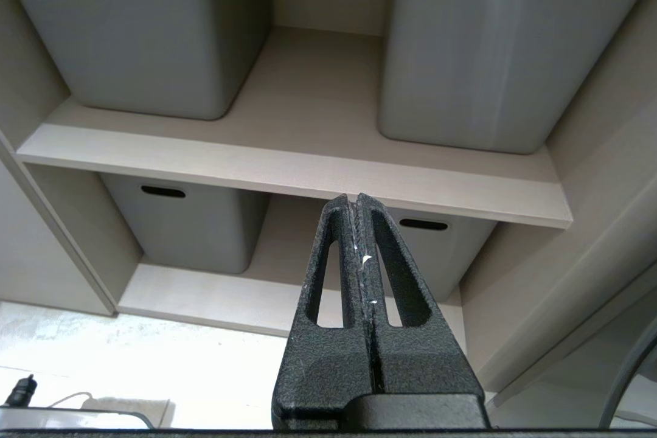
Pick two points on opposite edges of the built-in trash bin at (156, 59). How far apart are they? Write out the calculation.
Physical size ≈ 28.1 cm
Edge pixels: (53, 59), (255, 59)
Size in the image = 255 - 53 = 202 px
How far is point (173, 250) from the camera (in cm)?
82.3
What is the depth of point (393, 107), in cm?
51.1
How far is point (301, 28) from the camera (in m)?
0.782
